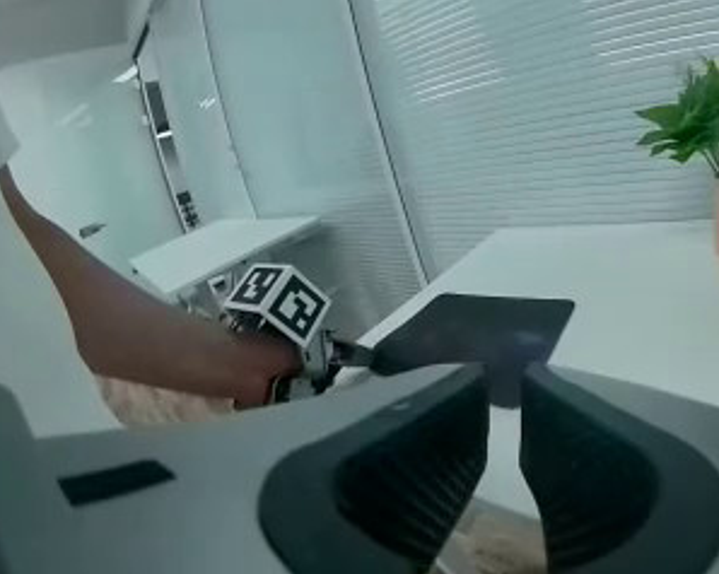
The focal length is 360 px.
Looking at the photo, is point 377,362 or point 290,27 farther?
point 290,27

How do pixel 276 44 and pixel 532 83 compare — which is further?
pixel 276 44

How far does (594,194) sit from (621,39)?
0.333 meters

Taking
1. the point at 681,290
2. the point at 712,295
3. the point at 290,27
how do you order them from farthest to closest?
the point at 290,27
the point at 681,290
the point at 712,295

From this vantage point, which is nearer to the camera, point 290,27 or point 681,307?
point 681,307

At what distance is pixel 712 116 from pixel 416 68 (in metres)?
0.743

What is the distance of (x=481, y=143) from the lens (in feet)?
2.609

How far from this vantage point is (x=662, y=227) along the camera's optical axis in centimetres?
52.3

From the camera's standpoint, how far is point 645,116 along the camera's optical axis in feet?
1.153

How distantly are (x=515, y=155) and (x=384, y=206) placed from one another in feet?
1.705

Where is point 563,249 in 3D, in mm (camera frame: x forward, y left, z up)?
(630, -386, 59)

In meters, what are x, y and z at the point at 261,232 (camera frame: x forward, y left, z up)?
(1.631, 0.418, 0.217)

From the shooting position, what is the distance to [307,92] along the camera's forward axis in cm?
122.3

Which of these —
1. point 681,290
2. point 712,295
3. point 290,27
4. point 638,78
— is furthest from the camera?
point 290,27

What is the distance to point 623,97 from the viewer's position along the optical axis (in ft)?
1.606

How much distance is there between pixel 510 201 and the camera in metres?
0.815

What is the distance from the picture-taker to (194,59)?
6.253ft

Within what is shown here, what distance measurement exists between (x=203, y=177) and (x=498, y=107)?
221.6 cm

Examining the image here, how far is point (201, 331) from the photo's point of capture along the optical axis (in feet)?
1.289

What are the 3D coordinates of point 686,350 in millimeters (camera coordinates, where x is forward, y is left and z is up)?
(299, -338, -96)

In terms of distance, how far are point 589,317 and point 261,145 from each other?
1.576 meters

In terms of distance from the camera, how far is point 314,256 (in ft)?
5.639

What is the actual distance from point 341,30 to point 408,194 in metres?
0.547
